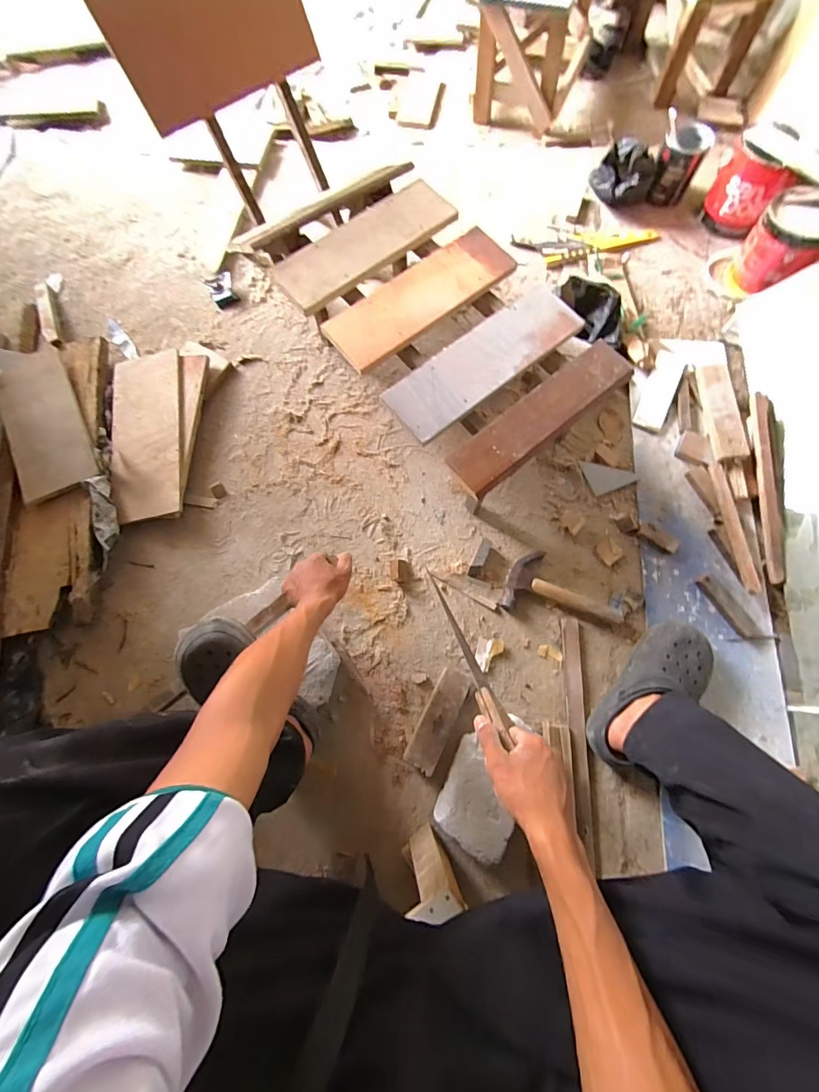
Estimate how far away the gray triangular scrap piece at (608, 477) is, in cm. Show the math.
Edge pixels: (579, 466), (637, 480)
Real span ≈ 12.4 cm
Apparent span = √((637 - 579)² + (480 - 466)²) = 60 px
Focal length ≈ 410 px
Depth = focal length · real span / apparent span = 410 · 12.4 / 60 = 84.7 cm
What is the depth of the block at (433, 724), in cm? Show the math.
Edge pixels: (465, 675), (418, 773)
Real span ≈ 19.0 cm
Apparent span = √((465 - 418)² + (773 - 675)²) = 109 px
Depth = focal length · real span / apparent span = 410 · 19.0 / 109 = 71.5 cm
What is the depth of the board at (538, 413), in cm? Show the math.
Edge pixels: (460, 483), (618, 354)
Real span ≈ 33.0 cm
Apparent span = √((618 - 460)² + (483 - 354)²) = 204 px
Depth = focal length · real span / apparent span = 410 · 33.0 / 204 = 66.3 cm
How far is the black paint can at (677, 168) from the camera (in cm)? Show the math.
Edge pixels: (700, 122), (651, 205)
Real span ≈ 24.3 cm
Apparent span = √((700 - 651)² + (205 - 122)²) = 96 px
Depth = focal length · real span / apparent span = 410 · 24.3 / 96 = 103.8 cm
